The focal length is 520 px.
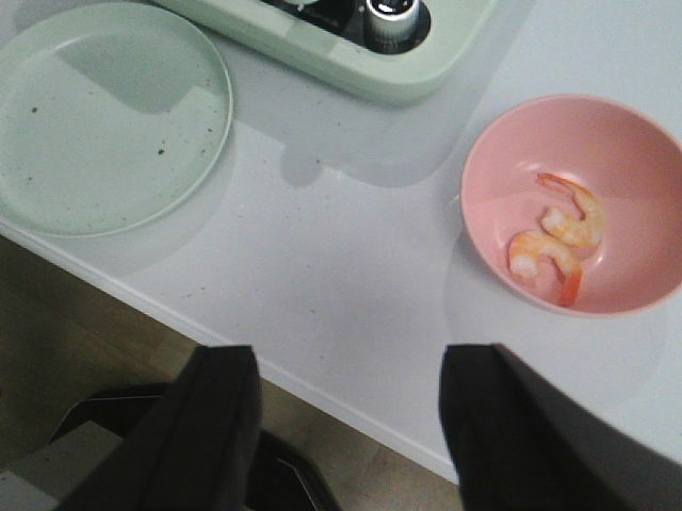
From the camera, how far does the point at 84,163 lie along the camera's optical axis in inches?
14.37

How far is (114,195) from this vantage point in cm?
35.6

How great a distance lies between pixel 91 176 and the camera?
14.23 inches

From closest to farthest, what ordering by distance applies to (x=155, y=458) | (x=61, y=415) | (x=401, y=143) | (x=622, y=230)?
1. (x=155, y=458)
2. (x=622, y=230)
3. (x=401, y=143)
4. (x=61, y=415)

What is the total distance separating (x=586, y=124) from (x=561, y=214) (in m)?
0.057

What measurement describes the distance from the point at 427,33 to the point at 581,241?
161 mm

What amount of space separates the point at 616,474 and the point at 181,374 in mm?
72

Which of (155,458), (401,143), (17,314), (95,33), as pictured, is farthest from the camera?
(17,314)

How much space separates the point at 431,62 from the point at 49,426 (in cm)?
111.5

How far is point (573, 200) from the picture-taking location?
347 millimetres

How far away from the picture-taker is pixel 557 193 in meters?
0.349

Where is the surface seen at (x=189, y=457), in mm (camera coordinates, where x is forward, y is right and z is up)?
(76, -21, -31)

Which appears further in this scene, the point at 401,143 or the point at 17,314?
the point at 17,314

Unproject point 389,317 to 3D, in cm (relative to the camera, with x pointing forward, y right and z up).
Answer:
(33.6, 3.3, -4.8)

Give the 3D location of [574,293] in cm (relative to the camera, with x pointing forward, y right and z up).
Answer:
(31.9, 14.3, -3.0)

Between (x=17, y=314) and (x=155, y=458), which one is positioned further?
(x=17, y=314)

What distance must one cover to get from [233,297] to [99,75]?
19.7 centimetres

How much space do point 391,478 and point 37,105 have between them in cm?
90.8

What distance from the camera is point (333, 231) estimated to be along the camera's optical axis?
35.3 centimetres

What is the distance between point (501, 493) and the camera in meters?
0.075

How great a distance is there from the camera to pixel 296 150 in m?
0.370

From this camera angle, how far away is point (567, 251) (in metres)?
0.330

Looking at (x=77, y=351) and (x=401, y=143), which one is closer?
(x=401, y=143)
